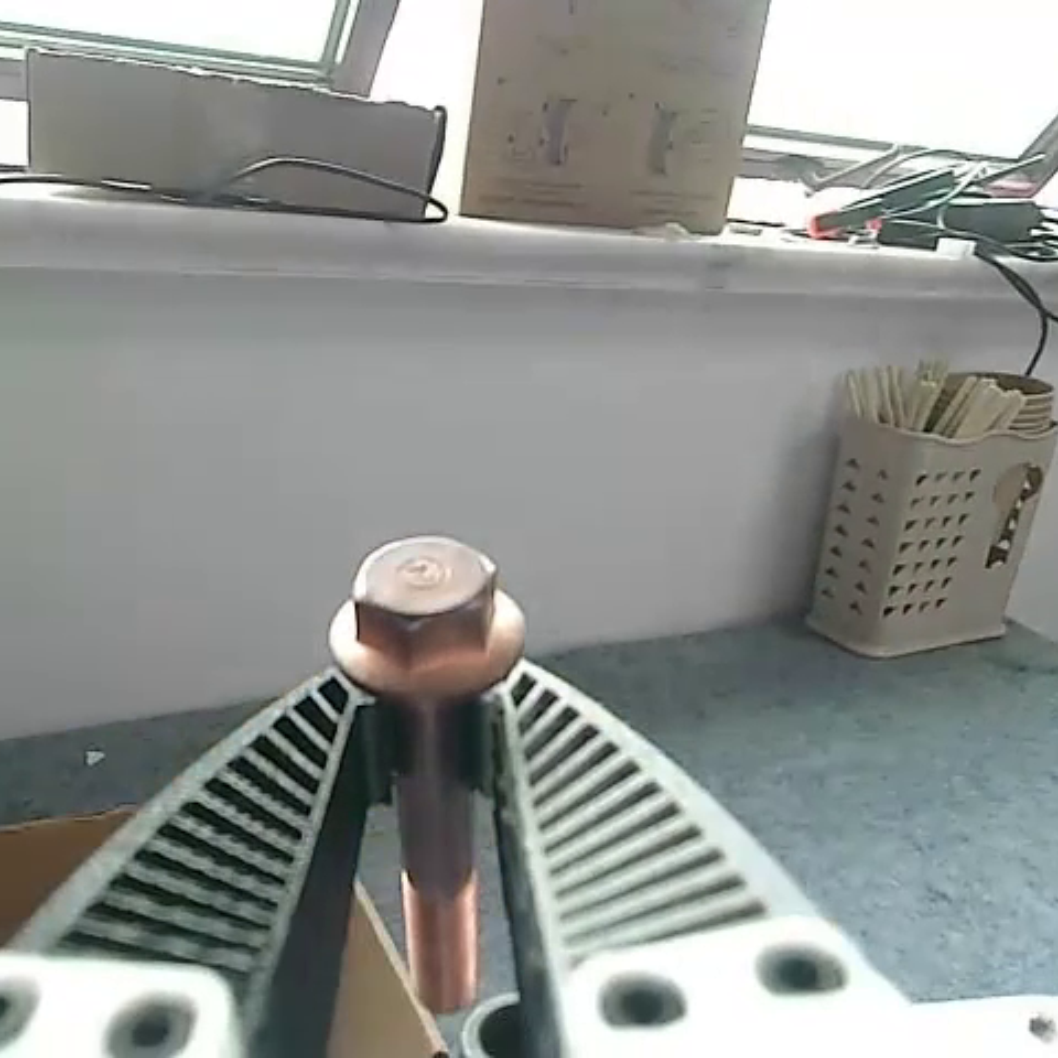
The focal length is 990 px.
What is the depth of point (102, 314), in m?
0.46
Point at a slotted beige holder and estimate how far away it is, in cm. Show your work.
Pixel: (926, 527)
Edges: (827, 516), (1023, 550)
Span in the image = √((1023 − 827)² + (550 − 516)²) = 199 px
Physical span ≈ 14.1 cm
Distance = focal length × physical span / span in the image = 990 × 14.1 / 199 = 70.1 cm
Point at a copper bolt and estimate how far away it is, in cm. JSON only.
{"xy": [430, 750], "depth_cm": 12.1}
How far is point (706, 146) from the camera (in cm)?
56.3
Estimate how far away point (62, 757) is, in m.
0.50
